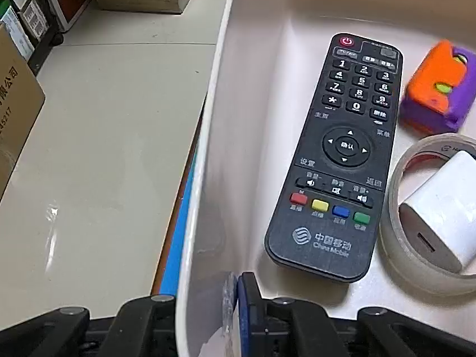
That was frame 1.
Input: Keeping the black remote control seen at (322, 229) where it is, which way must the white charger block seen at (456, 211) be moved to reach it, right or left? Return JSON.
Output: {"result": "left"}
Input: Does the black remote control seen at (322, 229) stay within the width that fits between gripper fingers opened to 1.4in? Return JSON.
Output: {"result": false}
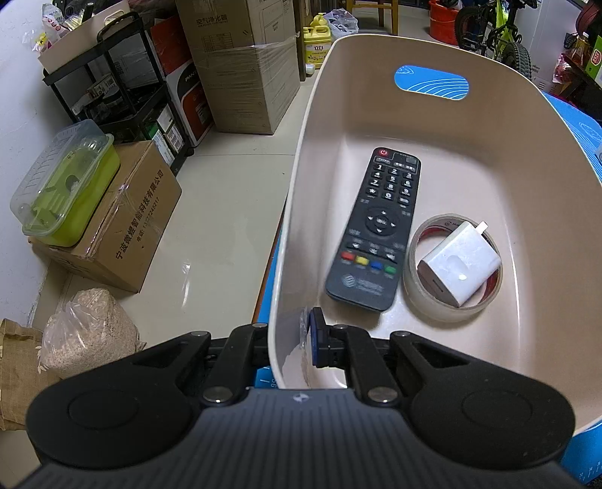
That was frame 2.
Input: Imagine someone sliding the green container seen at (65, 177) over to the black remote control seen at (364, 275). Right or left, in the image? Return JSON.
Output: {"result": "right"}
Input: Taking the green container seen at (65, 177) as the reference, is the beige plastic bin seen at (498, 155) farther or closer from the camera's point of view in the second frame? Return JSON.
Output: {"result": "closer"}
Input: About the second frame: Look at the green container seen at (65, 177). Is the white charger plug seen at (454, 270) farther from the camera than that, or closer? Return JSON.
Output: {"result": "closer"}
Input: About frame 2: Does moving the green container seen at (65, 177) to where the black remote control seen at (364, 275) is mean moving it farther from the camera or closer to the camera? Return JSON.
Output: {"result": "closer"}
